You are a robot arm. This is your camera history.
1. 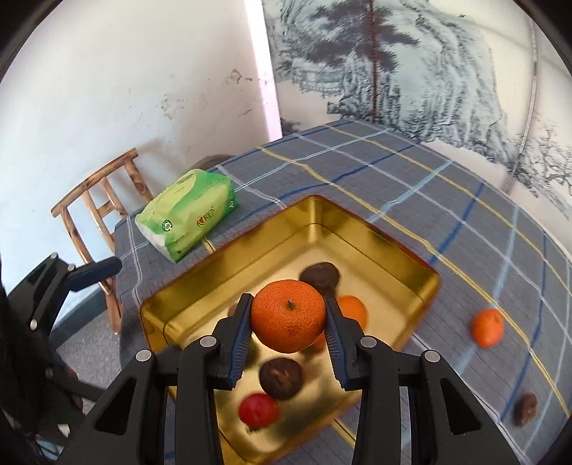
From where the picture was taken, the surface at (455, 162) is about 41cm away.
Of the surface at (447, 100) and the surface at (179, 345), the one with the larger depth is the surface at (447, 100).
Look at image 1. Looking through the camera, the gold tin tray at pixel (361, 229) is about 22cm away.
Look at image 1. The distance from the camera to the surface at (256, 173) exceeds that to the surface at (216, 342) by 32cm.
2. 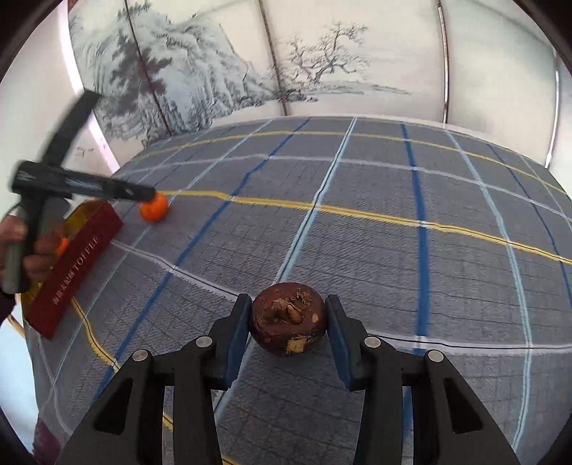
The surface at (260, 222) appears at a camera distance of 22cm.
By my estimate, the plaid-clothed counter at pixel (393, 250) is 16cm from the camera.
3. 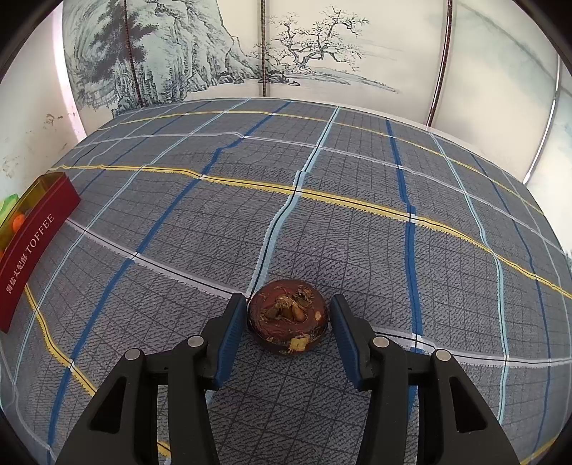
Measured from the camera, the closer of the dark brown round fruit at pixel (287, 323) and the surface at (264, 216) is the dark brown round fruit at pixel (287, 323).
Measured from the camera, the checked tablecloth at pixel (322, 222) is 17cm away.
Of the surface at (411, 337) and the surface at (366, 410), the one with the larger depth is the surface at (411, 337).
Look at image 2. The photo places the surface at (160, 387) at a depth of 6cm.
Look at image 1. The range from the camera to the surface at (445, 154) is 50cm.
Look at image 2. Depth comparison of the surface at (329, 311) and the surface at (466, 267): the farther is the surface at (466, 267).
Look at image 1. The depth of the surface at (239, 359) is 8cm.
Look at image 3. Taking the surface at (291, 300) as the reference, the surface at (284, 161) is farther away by 13cm.
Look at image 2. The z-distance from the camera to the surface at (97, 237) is 23cm.
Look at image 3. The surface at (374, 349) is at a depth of 7cm.
